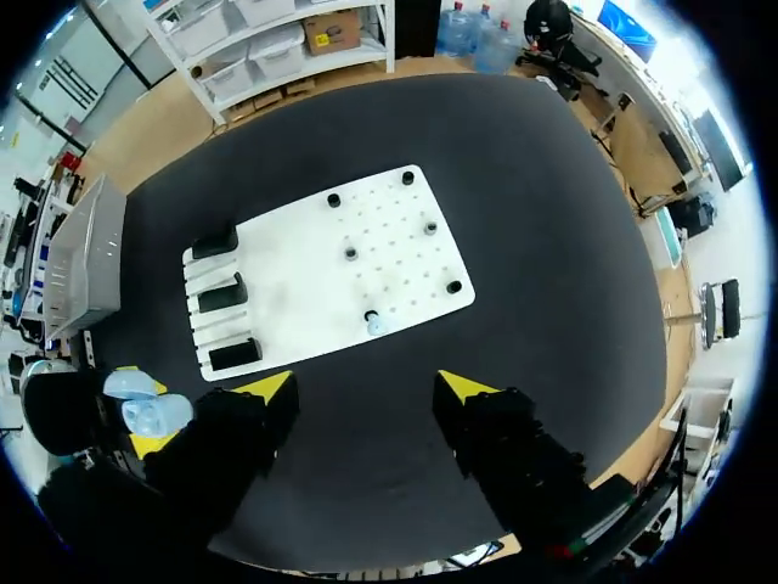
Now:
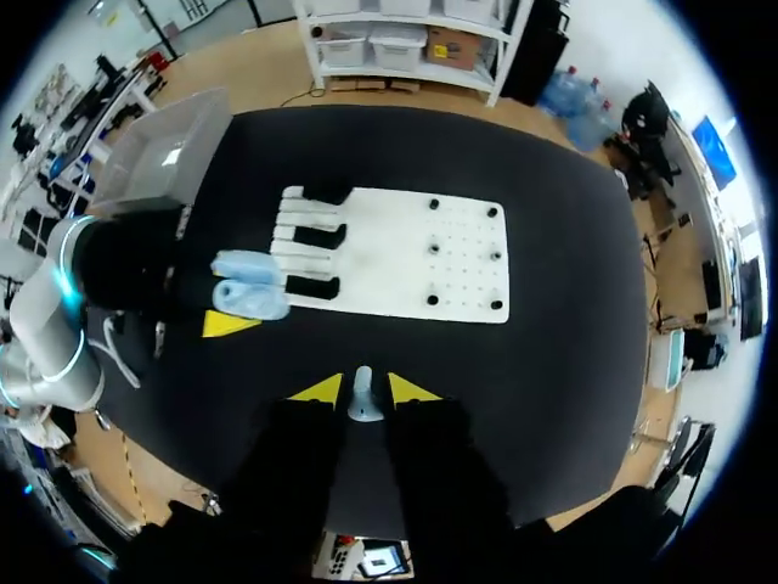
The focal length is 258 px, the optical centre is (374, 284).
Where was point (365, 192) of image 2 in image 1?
[254, 223]
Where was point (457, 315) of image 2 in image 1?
[410, 319]
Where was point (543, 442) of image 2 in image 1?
[572, 406]
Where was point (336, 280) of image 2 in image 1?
[251, 340]
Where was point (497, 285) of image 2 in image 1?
[446, 261]
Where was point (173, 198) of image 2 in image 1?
[97, 309]
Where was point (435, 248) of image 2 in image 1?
[352, 252]
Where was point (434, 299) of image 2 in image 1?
[373, 314]
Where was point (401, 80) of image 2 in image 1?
[295, 84]
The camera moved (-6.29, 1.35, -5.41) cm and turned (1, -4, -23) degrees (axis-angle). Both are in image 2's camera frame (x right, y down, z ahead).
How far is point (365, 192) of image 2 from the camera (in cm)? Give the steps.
In image 1: (254, 223)
Lens distortion: too large to triangulate
Depth by eye ≈ 31.5 cm
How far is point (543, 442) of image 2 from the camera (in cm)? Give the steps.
In image 1: (572, 406)
Lens distortion: too large to triangulate
Depth by eye ≈ 24.9 cm
